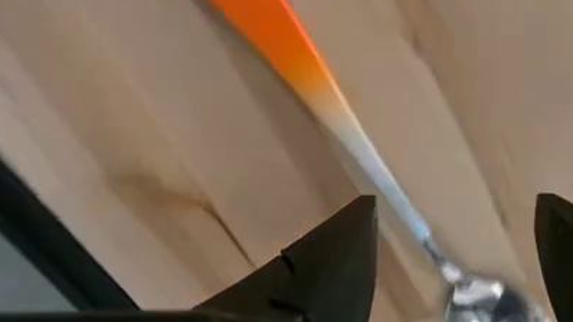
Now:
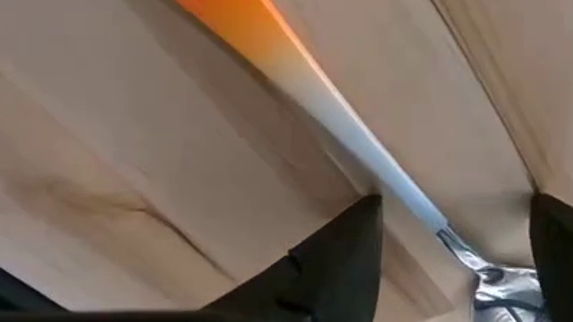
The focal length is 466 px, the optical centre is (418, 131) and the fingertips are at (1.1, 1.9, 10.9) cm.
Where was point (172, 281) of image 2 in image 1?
[212, 273]
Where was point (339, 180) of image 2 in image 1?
[350, 190]
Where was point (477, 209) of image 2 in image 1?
[453, 222]
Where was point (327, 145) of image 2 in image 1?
[346, 163]
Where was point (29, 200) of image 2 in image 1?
[122, 192]
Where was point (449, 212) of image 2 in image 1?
[432, 223]
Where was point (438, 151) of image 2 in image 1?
[425, 171]
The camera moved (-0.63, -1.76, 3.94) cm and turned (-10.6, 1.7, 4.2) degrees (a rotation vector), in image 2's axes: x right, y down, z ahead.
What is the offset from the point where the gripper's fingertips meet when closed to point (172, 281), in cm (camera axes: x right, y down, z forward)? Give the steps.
In image 1: (212, 273)
Lens distortion: small
Corrected for the turn = (212, 273) rotated by (10.6, -1.7, -4.2) degrees = (212, 199)
Parallax in y = 199 − 281 = -82 px
Pixels from centre = 199 − 131 = 68 px
Depth = (focal length × move down − pixels from centre × move ahead) ÷ parallax = (466 × (-1.76) − 68 × 3.94) ÷ (-82) = (-820.16 − 267.92) ÷ (-82) = -1088.08 ÷ (-82) = 13.3 cm
Right of the camera = (x − centre x) × depth ÷ focal length = (172 − 418) × 13.3 ÷ 466 = -7.0 cm
Down from the camera = (y − centre y) × depth ÷ focal length = (281 − 131) × 13.3 ÷ 466 = 4.3 cm
From the fingertips = (right, down, depth) − fingertips = (-7.0, 4.3, 13.3) − (1.1, 1.9, 10.9) = (-8.1, 2.4, 2.4) cm
Between the fingers? no
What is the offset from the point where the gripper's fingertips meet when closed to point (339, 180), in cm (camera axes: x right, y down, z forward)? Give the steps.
In image 1: (350, 190)
Lens distortion: small
Corrected for the turn = (350, 190) rotated by (10.6, -1.7, -4.2) degrees = (338, 109)
Parallax in y = 109 − 180 = -71 px
Pixels from centre = 109 − 131 = -22 px
Depth = (focal length × move down − pixels from centre × move ahead) ÷ parallax = (466 × (-1.76) − (-22) × 3.94) ÷ (-71) = (-820.16 − (-86.68)) ÷ (-71) = -733.48 ÷ (-71) = 10.3 cm
Right of the camera = (x − centre x) × depth ÷ focal length = (339 − 418) × 10.3 ÷ 466 = -1.7 cm
Down from the camera = (y − centre y) × depth ÷ focal length = (180 − 131) × 10.3 ÷ 466 = 1.1 cm
From the fingertips = (right, down, depth) − fingertips = (-1.7, 1.1, 10.3) − (1.1, 1.9, 10.9) = (-2.8, -0.8, -0.6) cm
Between the fingers? maybe
